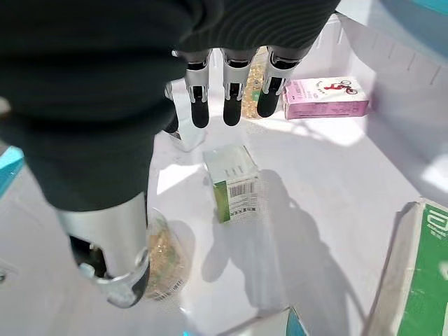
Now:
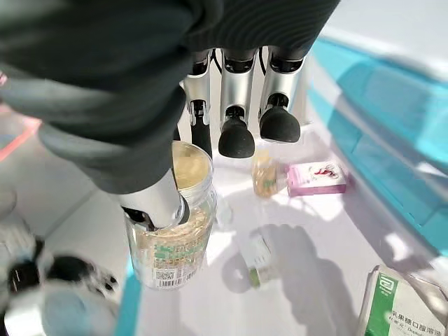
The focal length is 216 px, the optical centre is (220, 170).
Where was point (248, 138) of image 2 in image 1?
moved
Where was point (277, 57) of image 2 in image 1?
on the gripper
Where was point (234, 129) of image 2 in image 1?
moved
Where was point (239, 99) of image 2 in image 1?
moved
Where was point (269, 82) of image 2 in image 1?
moved
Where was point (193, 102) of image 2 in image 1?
on the gripper
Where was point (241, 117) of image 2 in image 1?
moved
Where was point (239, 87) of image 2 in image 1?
moved
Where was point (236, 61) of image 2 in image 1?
on the gripper
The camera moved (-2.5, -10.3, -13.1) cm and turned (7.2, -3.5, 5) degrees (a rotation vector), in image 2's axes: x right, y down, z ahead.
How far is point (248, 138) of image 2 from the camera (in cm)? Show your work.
Same point in image 1: it moved, so can't triangulate
Estimated depth: about 12.4 cm
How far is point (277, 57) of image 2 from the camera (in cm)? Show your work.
Same point in image 1: it moves with the camera, so can't triangulate
Estimated depth: about 9.9 cm
